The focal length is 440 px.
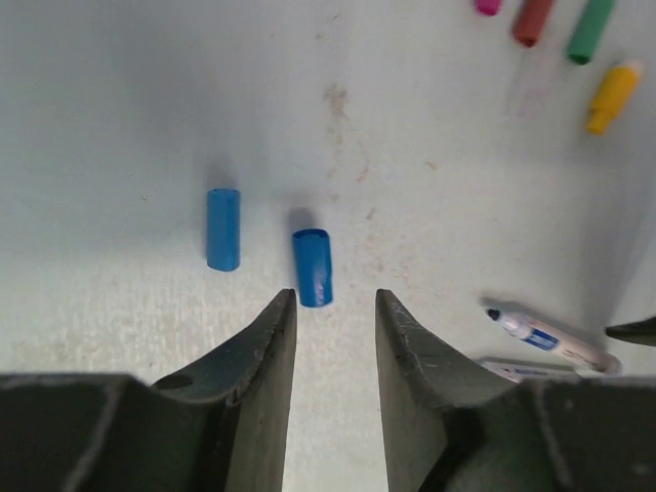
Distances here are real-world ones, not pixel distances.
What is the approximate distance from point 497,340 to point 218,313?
0.541 feet

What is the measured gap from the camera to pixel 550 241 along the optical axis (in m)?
0.25

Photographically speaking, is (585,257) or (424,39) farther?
(585,257)

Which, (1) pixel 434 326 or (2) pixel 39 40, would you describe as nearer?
(2) pixel 39 40

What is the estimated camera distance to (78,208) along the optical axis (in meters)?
0.15

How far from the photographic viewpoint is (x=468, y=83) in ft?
0.66

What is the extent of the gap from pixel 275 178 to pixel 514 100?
126 millimetres

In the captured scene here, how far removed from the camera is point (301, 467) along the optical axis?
0.23m

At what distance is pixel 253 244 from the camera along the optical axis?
18.3 centimetres

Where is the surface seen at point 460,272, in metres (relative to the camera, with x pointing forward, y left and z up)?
(0.231, -0.070, -0.014)

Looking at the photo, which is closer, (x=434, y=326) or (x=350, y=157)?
(x=350, y=157)

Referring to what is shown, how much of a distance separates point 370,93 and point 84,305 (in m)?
0.14

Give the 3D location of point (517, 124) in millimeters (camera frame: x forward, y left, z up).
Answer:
(218, -96, 61)

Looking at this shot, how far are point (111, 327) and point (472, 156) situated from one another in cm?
17.6

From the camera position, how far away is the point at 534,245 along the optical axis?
0.810 ft

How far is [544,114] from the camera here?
0.22 m

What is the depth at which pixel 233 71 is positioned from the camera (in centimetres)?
16.2

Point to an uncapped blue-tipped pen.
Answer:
[545,334]
